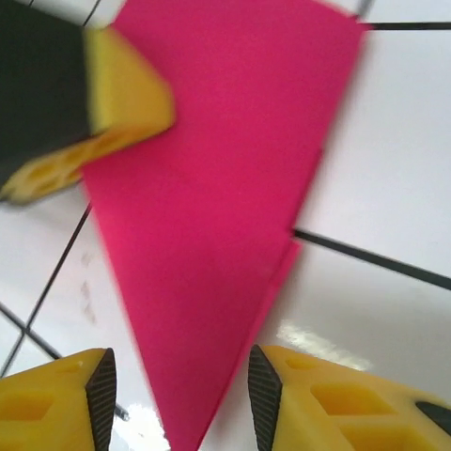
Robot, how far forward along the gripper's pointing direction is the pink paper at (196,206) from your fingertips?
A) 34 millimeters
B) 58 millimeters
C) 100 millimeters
B)
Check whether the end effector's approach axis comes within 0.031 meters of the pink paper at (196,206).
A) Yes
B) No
A)
